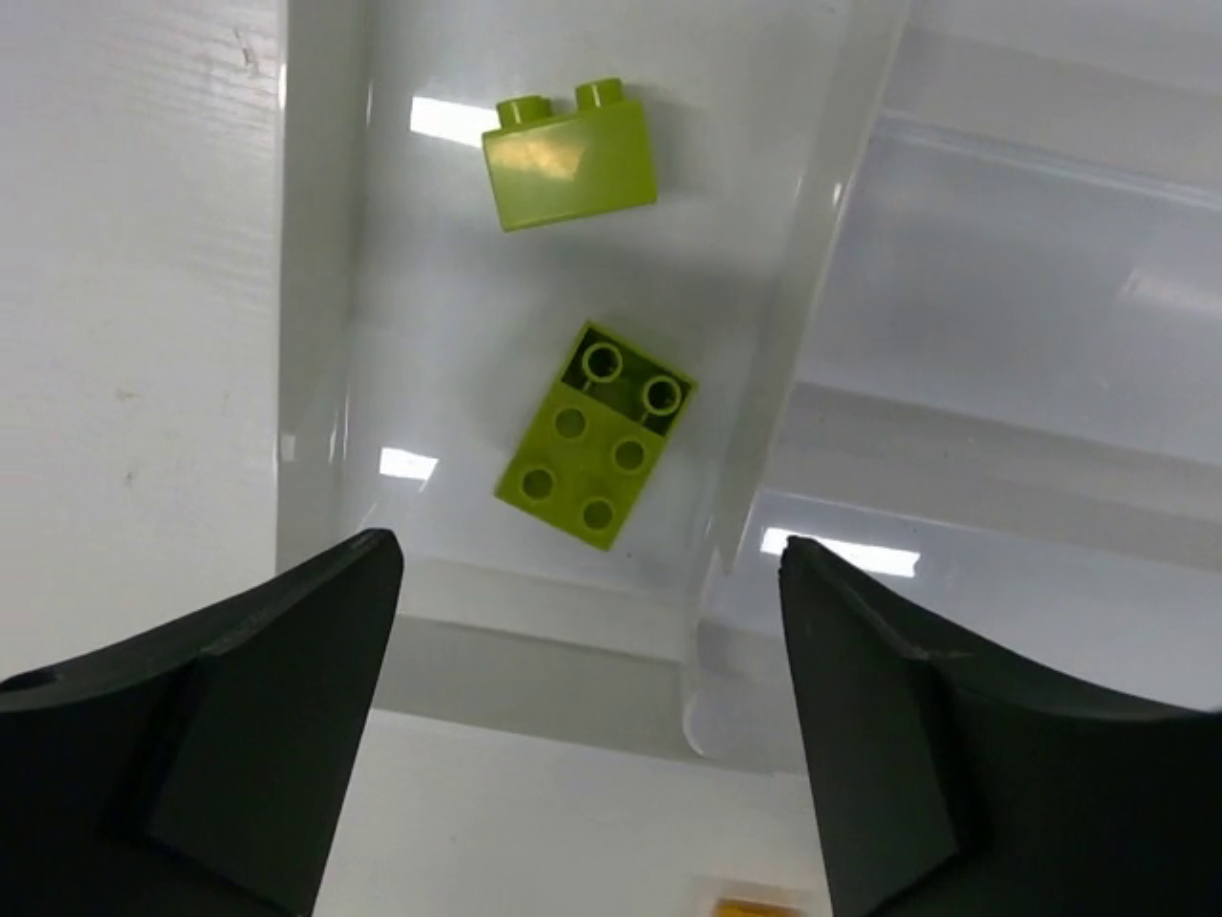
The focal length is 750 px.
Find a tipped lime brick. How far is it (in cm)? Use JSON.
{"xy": [569, 161], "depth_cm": 14.4}
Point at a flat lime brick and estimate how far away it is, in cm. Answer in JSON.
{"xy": [596, 434], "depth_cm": 18.1}
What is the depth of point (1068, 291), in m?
0.179
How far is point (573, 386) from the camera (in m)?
0.180
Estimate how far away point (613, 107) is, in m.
0.141
